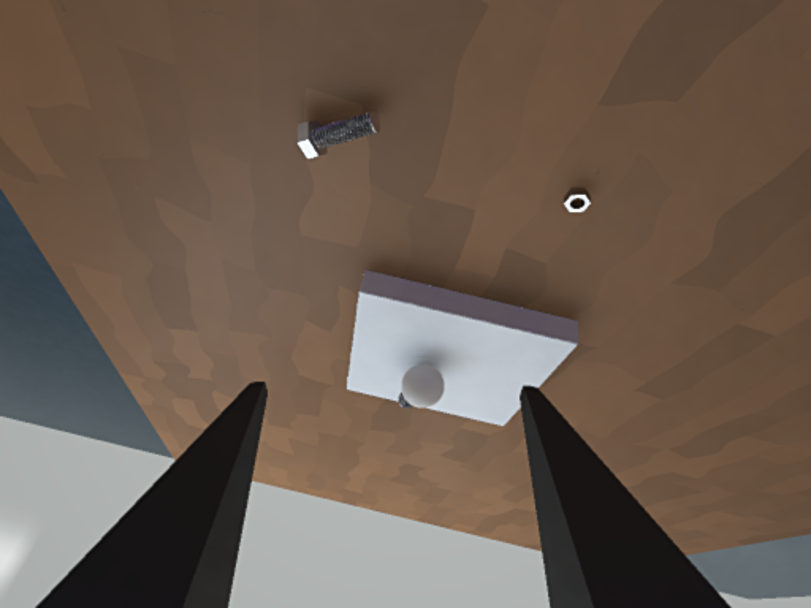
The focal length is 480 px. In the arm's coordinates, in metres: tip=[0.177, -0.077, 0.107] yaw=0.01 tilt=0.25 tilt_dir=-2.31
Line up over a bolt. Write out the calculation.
Bolt: pixel (335, 133)
Where the gripper would land: (458, 84)
Gap right in the image ≈ -0.064 m
Gap up in the image ≈ -0.029 m
Image right, in the arm's axes = (cos(yaw), sin(yaw)) = (cos(0.01), sin(0.01)) = (1.000, 0.010)
Image up, in the arm's axes = (-sin(yaw), cos(yaw)) = (-0.010, 1.000)
Move = gap right * image right + gap up * image up = -0.064 * (1.000, 0.010) + (-0.029) * (-0.010, 1.000) = (-0.064, -0.030) m
Target = tip + move = (0.177, -0.077) + (-0.064, -0.030) = (0.113, -0.107) m
Distance to move = sqrt((-0.064)^2 + (-0.030)^2) = 0.071 m
Already lined up (within 0.02 m)? 0.071 >= 0.02, so no
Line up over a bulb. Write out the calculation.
Bulb: pixel (422, 387)
Where the gripper would land: (458, 84)
Gap right in the image ≈ 0.003 m
Gap up in the image ≈ -0.240 m
Image right, in the arm's axes = (cos(yaw), sin(yaw)) = (cos(0.01), sin(0.01)) = (1.000, 0.010)
Image up, in the arm's axes = (-sin(yaw), cos(yaw)) = (-0.010, 1.000)
Move = gap right * image right + gap up * image up = 0.003 * (1.000, 0.010) + (-0.240) * (-0.010, 1.000) = (0.005, -0.240) m
Target = tip + move = (0.177, -0.077) + (0.005, -0.240) = (0.182, -0.317) m
Distance to move = sqrt(0.005^2 + (-0.240)^2) = 0.240 m
Already lined up (within 0.02 m)? 0.240 >= 0.02, so no
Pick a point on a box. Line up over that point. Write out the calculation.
Box: pixel (455, 345)
Where the gripper would land: (458, 84)
Gap right in the image ≈ 0.025 m
Gap up in the image ≈ -0.213 m
Image right, in the arm's axes = (cos(yaw), sin(yaw)) = (cos(0.01), sin(0.01)) = (1.000, 0.010)
Image up, in the arm's axes = (-sin(yaw), cos(yaw)) = (-0.010, 1.000)
Move = gap right * image right + gap up * image up = 0.025 * (1.000, 0.010) + (-0.213) * (-0.010, 1.000) = (0.027, -0.213) m
Target = tip + move = (0.177, -0.077) + (0.027, -0.213) = (0.204, -0.290) m
Distance to move = sqrt(0.027^2 + (-0.213)^2) = 0.215 m
Already lined up (within 0.02 m)? 0.215 >= 0.02, so no
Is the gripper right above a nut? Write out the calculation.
Nut: pixel (577, 205)
Where the gripper would land: (458, 84)
Gap right in the image ≈ 0.079 m
Gap up in the image ≈ -0.064 m
Image right, in the arm's axes = (cos(yaw), sin(yaw)) = (cos(0.01), sin(0.01)) = (1.000, 0.010)
Image up, in the arm's axes = (-sin(yaw), cos(yaw)) = (-0.010, 1.000)
Move = gap right * image right + gap up * image up = 0.079 * (1.000, 0.010) + (-0.064) * (-0.010, 1.000) = (0.080, -0.063) m
Target = tip + move = (0.177, -0.077) + (0.080, -0.063) = (0.257, -0.140) m
Distance to move = sqrt(0.080^2 + (-0.063)^2) = 0.102 m
Lined up (within 0.02 m)? 0.102 >= 0.02, so no
